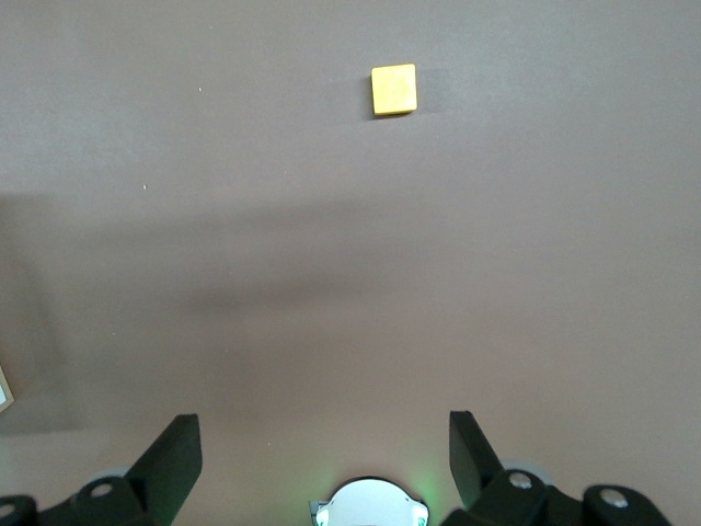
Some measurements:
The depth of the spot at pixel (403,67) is 48.2 cm.
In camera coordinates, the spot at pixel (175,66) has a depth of 53.9 cm.
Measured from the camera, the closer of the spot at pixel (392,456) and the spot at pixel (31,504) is the spot at pixel (31,504).
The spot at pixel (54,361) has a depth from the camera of 67.4 cm.
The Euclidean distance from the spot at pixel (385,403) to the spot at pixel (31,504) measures 59.6 cm.
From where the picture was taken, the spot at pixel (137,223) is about 60.1 cm away.
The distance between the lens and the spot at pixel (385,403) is 66.0 cm.
